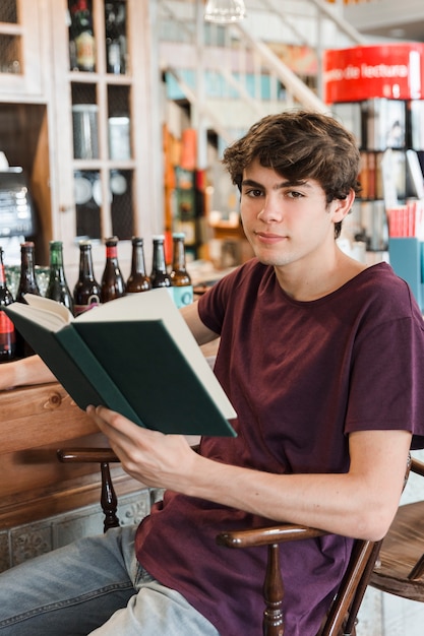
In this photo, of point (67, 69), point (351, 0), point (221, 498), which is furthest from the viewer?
point (351, 0)

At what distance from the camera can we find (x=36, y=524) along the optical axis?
186 centimetres

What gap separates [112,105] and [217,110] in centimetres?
277

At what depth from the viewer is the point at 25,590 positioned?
148 centimetres

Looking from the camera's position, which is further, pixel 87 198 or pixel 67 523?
pixel 87 198

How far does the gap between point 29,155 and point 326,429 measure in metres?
3.23

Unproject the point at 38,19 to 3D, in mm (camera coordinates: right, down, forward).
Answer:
(-826, -1417, 3895)

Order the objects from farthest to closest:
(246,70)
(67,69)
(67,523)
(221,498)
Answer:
(246,70), (67,69), (67,523), (221,498)

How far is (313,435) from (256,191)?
47 centimetres

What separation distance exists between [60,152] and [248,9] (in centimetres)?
512

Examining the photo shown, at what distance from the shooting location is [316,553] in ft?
4.64

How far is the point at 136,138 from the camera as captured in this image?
4.35m

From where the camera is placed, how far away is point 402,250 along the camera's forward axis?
2863 mm

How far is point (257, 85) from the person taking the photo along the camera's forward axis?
267 inches

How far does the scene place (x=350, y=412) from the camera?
1.33 meters

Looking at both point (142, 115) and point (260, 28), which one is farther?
point (260, 28)

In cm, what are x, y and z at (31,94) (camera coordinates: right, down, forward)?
(-87, -107, 393)

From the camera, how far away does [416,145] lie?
515 cm

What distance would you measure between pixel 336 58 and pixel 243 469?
399 centimetres

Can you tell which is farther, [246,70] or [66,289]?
[246,70]

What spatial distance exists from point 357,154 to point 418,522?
90cm

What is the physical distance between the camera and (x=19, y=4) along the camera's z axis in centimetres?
383

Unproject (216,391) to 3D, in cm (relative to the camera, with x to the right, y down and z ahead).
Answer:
(1, 10, 110)
